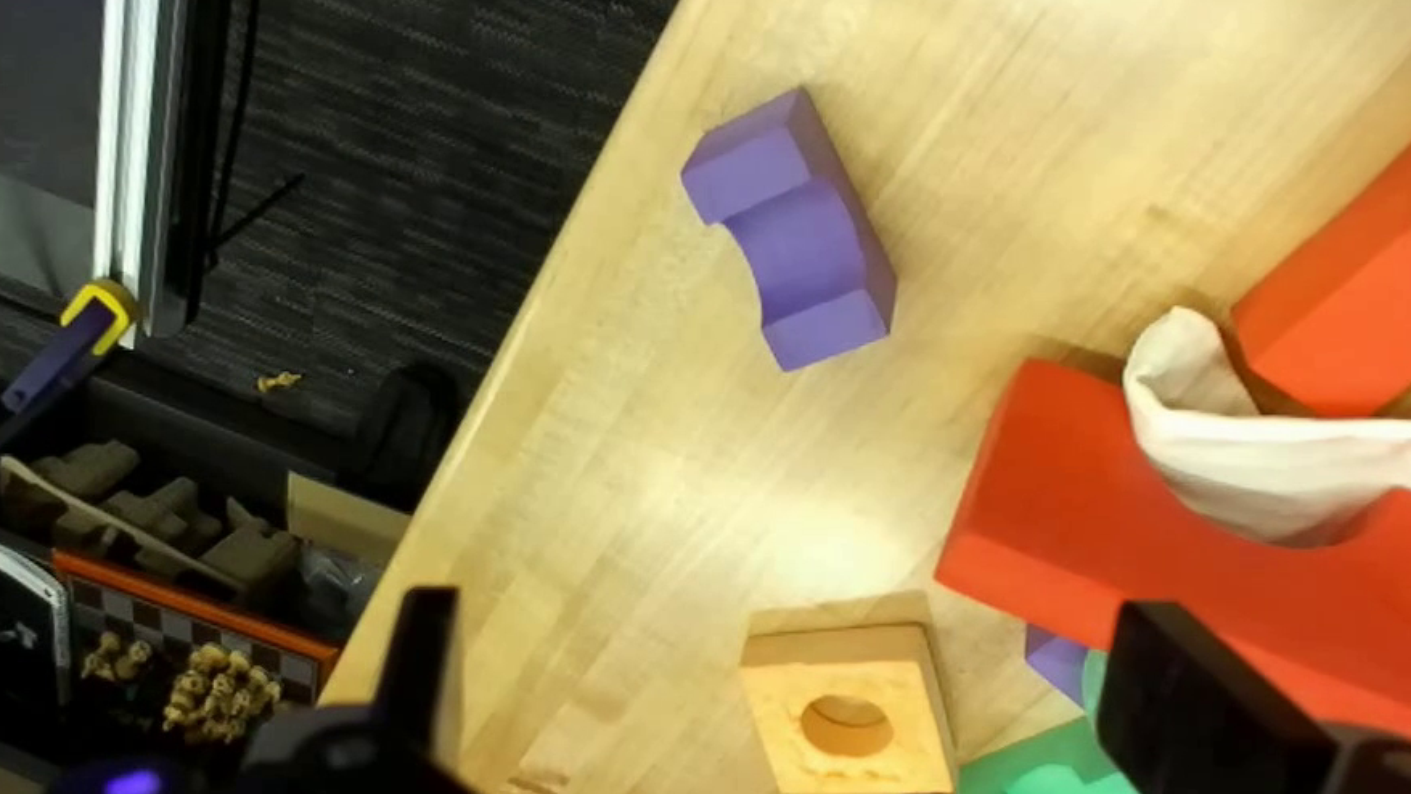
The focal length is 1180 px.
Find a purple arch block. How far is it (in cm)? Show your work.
Position in the image: (802, 235)
Edge pixels: (734, 119), (850, 350)
Size in the image = sqrt((850 - 734)^2 + (350 - 119)^2) = 258 px
Physical size ≈ 8.1 cm
Distance = focal length * physical size / size in the image = 1180 * 8.1 / 258 = 37.0 cm
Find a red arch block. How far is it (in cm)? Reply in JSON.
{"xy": [1263, 595], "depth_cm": 34.9}
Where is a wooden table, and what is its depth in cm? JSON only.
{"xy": [637, 494], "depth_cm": 48.9}
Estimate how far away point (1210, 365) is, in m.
0.374
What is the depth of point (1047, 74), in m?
0.352
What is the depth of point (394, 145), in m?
1.508
